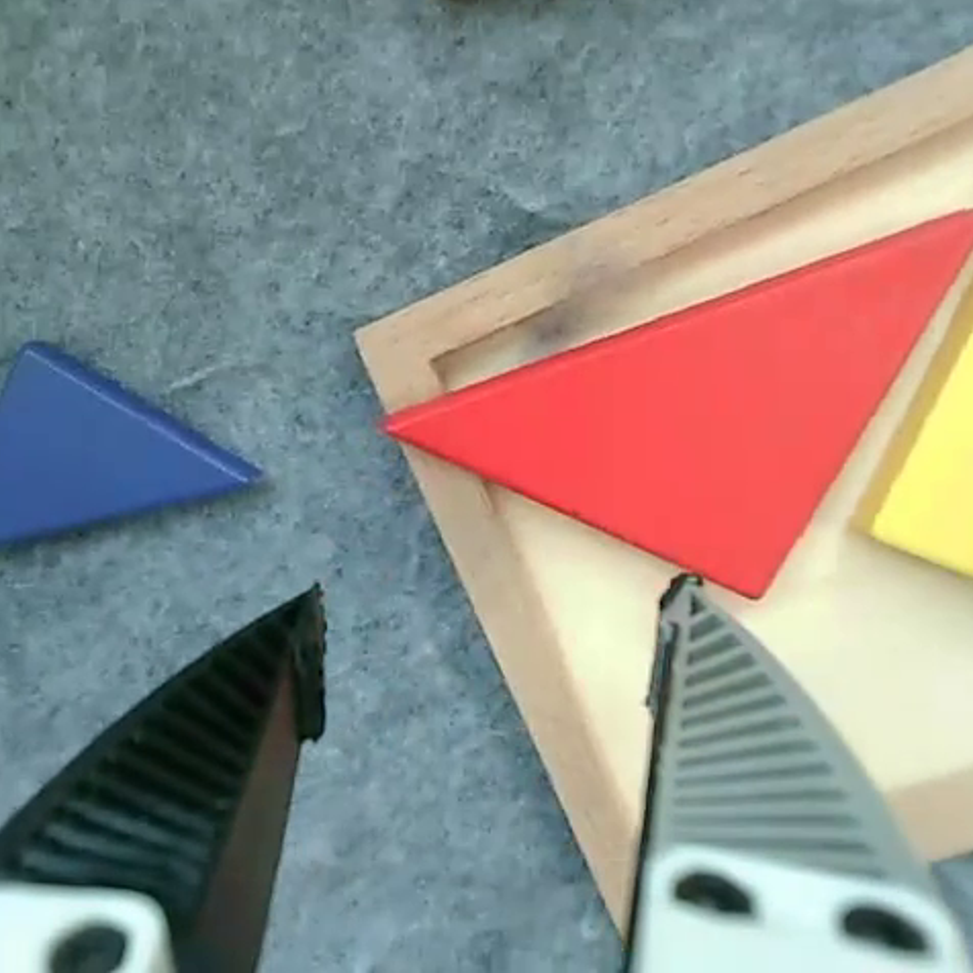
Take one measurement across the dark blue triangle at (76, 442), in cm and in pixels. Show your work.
Physical span: about 3.2 cm
Endpoints: (52, 345), (96, 522)
Span in pixels = sqrt((96 - 52)^2 + (522 - 345)^2) = 182 px
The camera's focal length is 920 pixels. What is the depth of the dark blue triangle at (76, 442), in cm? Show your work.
Depth = focal length * physical span / span in pixels = 920 * 3.2 / 182 = 16.2 cm
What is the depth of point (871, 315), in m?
0.140
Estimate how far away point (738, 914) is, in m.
0.072
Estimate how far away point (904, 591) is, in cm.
15.6
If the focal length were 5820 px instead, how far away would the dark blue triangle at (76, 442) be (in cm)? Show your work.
Depth = focal length * physical span / span in pixels = 5820 * 3.2 / 182 = 102.3 cm
